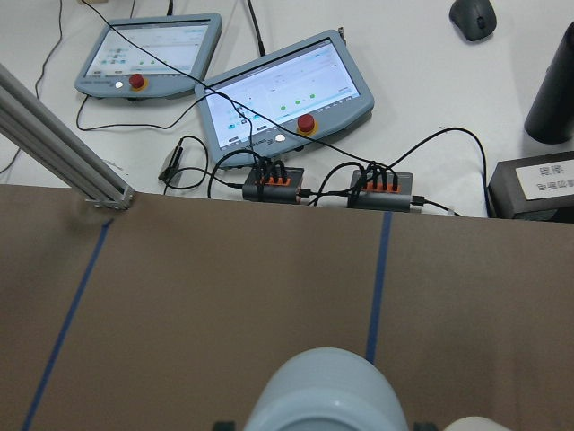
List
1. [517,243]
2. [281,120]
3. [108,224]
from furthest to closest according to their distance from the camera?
1. [281,120]
2. [108,224]
3. [517,243]

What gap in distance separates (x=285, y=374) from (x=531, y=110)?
0.634 m

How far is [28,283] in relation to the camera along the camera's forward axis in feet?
1.958

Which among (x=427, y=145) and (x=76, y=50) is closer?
(x=427, y=145)

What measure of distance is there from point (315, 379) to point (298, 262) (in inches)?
14.61

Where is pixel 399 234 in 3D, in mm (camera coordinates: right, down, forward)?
(137, 25, 511)

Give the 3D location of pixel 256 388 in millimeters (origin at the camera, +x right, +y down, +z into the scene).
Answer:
(-36, 196, 467)

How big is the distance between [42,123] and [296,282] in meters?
0.341

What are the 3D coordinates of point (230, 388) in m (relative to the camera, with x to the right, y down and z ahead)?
(-0.065, 0.199, 0.473)

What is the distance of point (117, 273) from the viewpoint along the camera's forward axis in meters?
0.573

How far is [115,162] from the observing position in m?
0.808

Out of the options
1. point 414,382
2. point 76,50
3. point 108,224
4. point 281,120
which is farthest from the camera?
point 76,50

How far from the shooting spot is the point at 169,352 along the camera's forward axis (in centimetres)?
50.7

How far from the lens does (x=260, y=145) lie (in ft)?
2.331

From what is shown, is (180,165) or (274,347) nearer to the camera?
(274,347)

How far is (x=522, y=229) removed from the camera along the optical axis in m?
0.482

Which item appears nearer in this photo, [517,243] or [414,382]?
[414,382]

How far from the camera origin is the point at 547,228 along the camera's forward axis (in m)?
0.477

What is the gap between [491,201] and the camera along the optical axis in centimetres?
60.2

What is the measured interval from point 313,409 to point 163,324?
1.393 ft

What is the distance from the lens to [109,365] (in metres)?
0.516

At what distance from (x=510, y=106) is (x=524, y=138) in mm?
66

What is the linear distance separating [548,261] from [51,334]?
62.2cm
